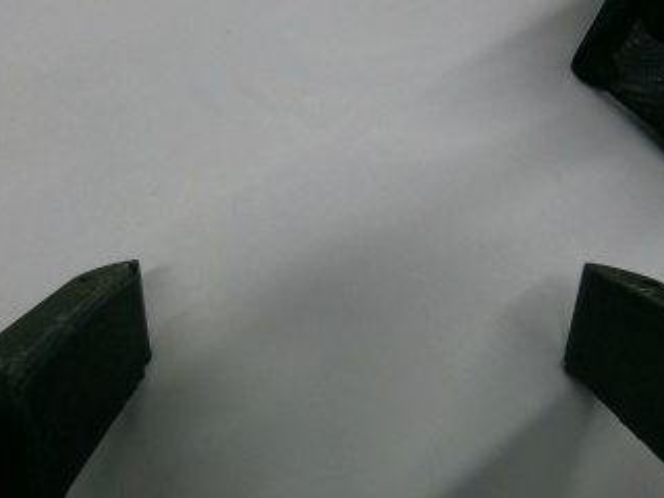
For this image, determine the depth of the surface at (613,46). 12.6 centimetres.
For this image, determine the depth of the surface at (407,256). 11.0 centimetres.
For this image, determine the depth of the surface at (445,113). 13.1 centimetres.
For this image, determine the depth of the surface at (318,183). 11.9 centimetres.
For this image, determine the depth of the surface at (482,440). 9.2 centimetres.
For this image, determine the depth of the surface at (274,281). 10.7 centimetres.
